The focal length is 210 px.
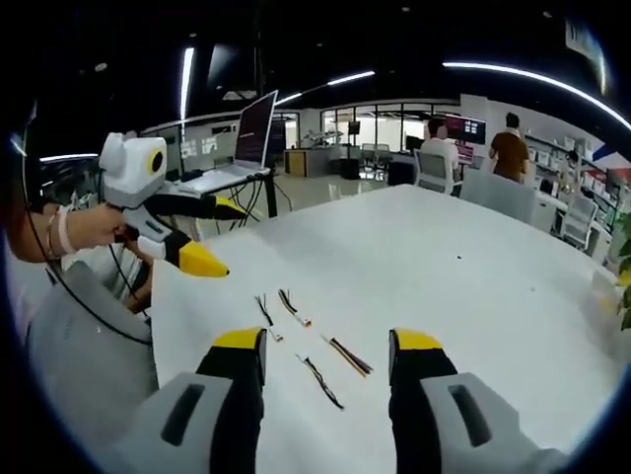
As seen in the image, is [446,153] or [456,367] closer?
[456,367]

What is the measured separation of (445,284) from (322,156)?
16.799 feet

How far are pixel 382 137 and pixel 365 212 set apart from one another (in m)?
5.661

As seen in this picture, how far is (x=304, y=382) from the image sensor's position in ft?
0.650

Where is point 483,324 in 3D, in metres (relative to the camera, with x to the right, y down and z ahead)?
(0.257, 0.133, 0.240)

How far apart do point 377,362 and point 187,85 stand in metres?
4.750

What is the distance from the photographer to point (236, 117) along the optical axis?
4.779 m

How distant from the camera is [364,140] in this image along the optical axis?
5588 mm

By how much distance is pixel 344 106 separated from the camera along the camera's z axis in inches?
210.54

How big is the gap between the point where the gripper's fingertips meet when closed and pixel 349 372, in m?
0.129

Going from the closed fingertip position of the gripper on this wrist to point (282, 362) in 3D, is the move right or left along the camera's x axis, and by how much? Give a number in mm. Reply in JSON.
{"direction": "left", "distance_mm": 60}

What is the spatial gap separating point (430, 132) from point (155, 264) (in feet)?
10.620

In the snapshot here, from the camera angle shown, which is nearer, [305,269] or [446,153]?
[305,269]

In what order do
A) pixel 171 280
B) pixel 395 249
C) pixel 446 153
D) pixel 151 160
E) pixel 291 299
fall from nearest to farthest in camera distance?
1. pixel 151 160
2. pixel 291 299
3. pixel 171 280
4. pixel 395 249
5. pixel 446 153

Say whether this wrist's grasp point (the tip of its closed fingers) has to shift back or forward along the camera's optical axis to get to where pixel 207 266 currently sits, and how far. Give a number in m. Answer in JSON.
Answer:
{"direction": "forward", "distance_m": 0.041}

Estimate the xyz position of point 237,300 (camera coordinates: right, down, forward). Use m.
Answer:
(-0.143, 0.099, 0.320)

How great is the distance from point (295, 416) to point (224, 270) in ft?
0.550

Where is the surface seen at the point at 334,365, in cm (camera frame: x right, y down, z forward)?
(1.4, 14.9, 21.8)

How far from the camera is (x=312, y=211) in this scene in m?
0.696

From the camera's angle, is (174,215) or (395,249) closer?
(174,215)

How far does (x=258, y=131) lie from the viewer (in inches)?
22.63

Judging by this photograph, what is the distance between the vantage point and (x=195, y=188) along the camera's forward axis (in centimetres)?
51.3

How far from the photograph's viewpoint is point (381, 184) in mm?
4348

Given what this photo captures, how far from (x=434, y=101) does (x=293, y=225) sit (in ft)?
20.012

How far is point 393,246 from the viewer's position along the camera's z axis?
1.562 feet

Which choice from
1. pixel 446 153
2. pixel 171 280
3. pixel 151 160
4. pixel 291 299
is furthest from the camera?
pixel 446 153

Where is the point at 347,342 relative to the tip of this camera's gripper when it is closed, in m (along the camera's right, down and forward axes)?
(0.021, 0.076, 0.122)
